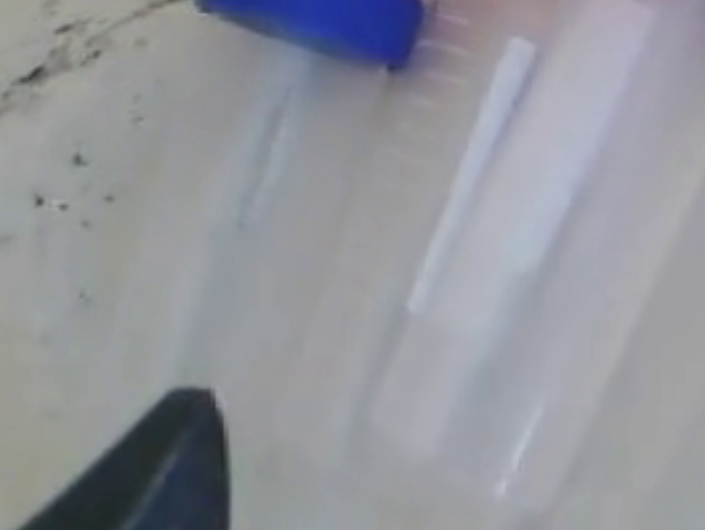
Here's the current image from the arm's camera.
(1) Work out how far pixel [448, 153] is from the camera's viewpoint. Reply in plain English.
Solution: From the viewpoint of this photo, pixel [448, 153] is 21.0 cm away.
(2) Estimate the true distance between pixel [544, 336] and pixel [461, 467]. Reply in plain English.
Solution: Taking depth into account, pixel [544, 336] and pixel [461, 467] are 2.5 cm apart.
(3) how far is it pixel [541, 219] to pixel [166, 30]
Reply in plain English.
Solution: Going straight from pixel [541, 219] to pixel [166, 30] covers 7.1 cm.
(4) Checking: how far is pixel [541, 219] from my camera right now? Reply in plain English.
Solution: The estimated depth of pixel [541, 219] from the camera is 20.6 cm.
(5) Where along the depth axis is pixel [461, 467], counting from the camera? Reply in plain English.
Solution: Looking through the camera, pixel [461, 467] is about 21.9 cm away.
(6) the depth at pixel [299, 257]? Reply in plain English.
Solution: Relative to the camera, pixel [299, 257] sits at a depth of 22.0 cm.
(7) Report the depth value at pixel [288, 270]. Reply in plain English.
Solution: From the lens, pixel [288, 270] is about 22.0 cm away.
